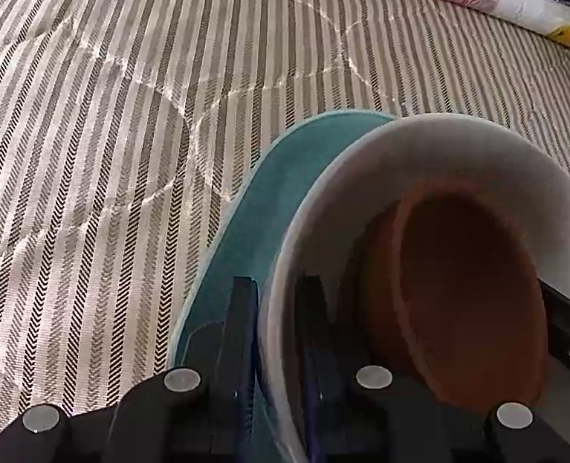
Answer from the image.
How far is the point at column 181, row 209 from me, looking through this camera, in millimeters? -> ~179 millimeters
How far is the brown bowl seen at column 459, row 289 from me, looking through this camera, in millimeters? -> ~131 millimeters
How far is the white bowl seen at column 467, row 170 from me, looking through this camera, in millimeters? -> ~132 millimeters
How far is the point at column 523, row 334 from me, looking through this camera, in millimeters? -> ~124 millimeters
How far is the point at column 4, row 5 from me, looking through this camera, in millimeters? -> ~189 millimeters
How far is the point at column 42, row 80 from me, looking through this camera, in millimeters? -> ~182 millimeters
